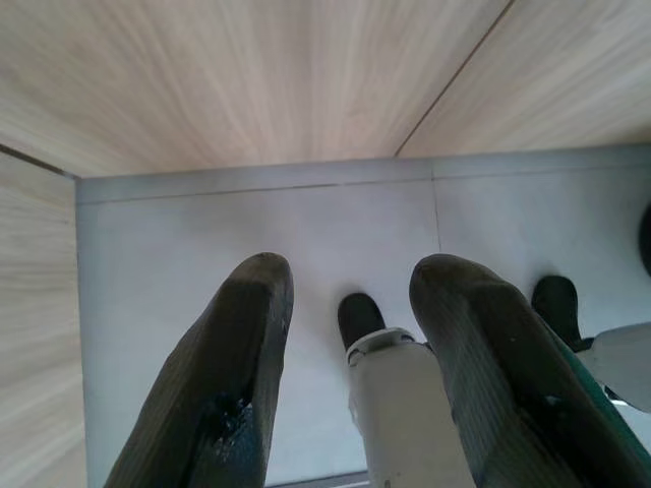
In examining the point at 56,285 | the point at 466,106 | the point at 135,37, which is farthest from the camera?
the point at 56,285

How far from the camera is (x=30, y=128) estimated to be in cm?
42.9

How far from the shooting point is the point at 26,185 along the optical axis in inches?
18.31

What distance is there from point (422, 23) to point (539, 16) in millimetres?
81

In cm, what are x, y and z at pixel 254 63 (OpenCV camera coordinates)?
(-5.9, -14.7, 33.1)

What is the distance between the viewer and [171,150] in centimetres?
54.6

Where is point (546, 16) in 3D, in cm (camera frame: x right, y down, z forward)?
(15.3, -15.9, 28.3)

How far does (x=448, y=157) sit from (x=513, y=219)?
0.489ft

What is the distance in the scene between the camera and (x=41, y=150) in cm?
49.1

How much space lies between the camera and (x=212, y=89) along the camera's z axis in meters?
0.37

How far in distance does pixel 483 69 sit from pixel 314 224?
1.177 feet

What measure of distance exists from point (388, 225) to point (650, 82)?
0.36 m

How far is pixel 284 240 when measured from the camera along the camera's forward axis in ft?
2.15

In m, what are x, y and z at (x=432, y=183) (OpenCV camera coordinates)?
(0.171, -0.098, 0.664)

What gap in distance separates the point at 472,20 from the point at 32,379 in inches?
22.70

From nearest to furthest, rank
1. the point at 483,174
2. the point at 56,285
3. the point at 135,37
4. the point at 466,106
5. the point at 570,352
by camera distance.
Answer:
the point at 570,352
the point at 135,37
the point at 466,106
the point at 56,285
the point at 483,174

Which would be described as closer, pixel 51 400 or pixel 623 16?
pixel 623 16

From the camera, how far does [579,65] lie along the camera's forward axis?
364 millimetres

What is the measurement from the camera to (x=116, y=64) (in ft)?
1.03

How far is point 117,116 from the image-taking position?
0.42 meters

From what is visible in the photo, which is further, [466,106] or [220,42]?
[466,106]

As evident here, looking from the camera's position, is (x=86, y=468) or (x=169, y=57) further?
(x=86, y=468)

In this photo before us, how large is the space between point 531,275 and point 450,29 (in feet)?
1.61
